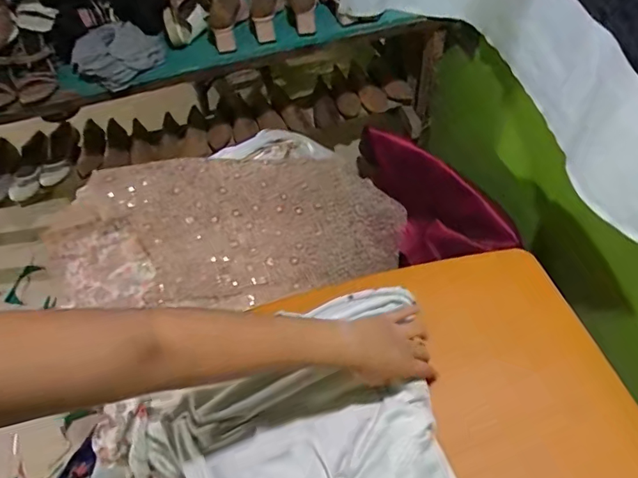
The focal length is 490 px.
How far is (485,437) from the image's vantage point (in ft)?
2.32

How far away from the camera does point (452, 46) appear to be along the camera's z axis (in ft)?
4.67

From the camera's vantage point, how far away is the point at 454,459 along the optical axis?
704mm

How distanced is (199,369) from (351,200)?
71.4 cm

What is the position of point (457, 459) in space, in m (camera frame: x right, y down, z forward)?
(0.198, 0.315, 0.702)

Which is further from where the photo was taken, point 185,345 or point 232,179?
point 232,179

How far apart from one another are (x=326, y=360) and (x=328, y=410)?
0.471 feet

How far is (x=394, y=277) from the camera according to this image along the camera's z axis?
27.18 inches

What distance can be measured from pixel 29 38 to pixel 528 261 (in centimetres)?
126.2

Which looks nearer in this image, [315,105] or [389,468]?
[389,468]

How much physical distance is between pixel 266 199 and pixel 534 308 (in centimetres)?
48.7

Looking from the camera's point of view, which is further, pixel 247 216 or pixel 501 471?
pixel 247 216

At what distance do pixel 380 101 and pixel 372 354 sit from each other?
4.511 ft

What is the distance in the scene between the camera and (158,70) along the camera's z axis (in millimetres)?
1200

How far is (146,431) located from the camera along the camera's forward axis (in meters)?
0.85

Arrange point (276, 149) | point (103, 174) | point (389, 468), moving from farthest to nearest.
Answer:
point (276, 149) → point (103, 174) → point (389, 468)

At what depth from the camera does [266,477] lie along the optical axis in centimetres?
51.4

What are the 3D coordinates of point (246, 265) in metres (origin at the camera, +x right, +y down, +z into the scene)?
(-0.124, 0.045, 0.837)

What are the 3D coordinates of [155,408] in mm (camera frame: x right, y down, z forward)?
(-283, 293, 848)

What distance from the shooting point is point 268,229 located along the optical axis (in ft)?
2.88

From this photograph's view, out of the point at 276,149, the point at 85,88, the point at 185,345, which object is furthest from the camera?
the point at 85,88

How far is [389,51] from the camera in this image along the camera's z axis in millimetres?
1823

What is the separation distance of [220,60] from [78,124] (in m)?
0.68
